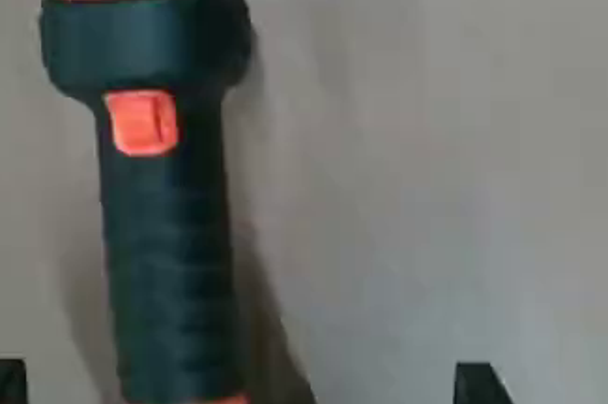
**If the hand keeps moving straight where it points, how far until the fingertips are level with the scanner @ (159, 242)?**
20 mm.

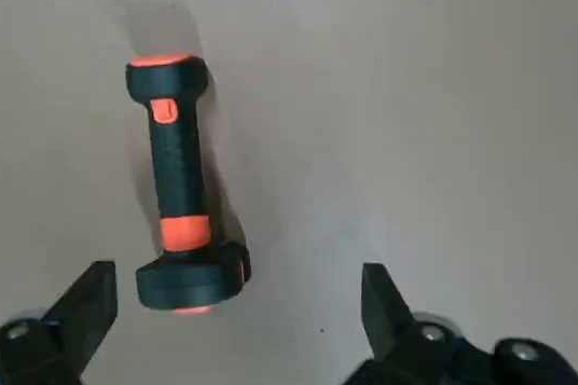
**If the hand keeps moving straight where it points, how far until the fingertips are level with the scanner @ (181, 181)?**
113 mm.

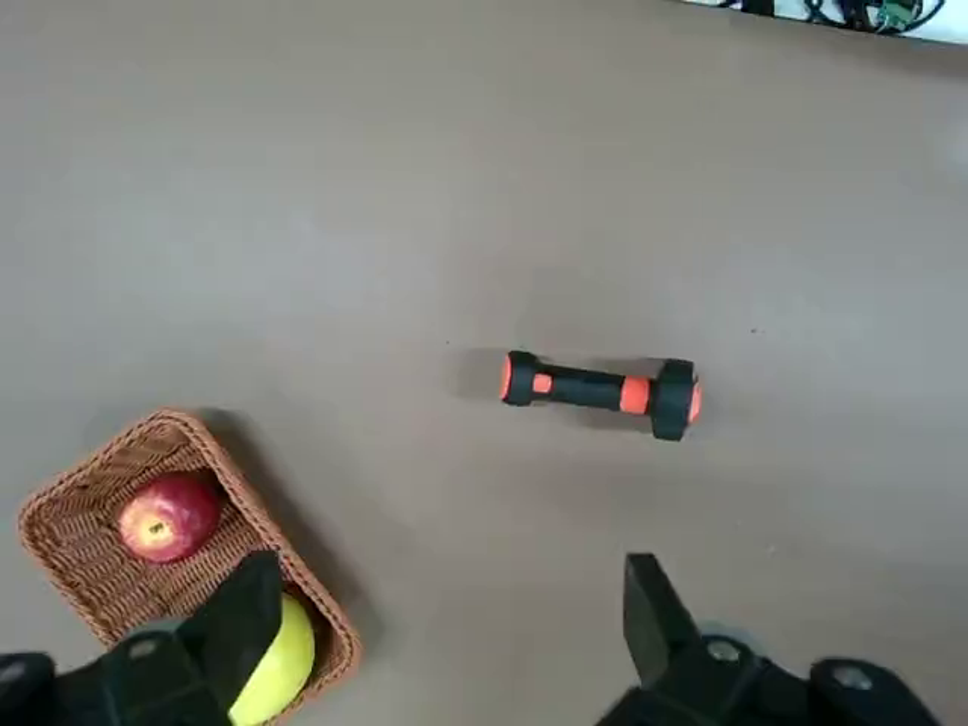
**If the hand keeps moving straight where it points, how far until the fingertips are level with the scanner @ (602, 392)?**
357 mm.

